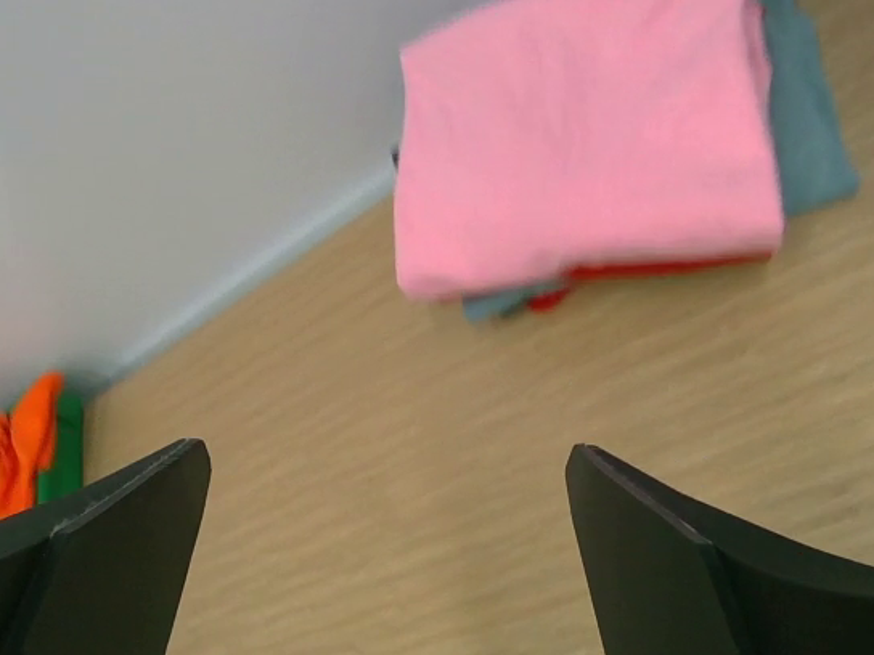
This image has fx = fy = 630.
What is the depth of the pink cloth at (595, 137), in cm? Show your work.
Real span ≈ 23.1 cm
Opposite edges: (401, 156), (767, 122)
Span in the image = sqrt((767 - 401)^2 + (156 - 122)^2) = 368 px
Depth = focal length * real span / span in the image = 630 * 23.1 / 368 = 39.5 cm
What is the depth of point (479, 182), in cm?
41.1
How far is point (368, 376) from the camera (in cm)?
57.1
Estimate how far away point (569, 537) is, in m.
0.419
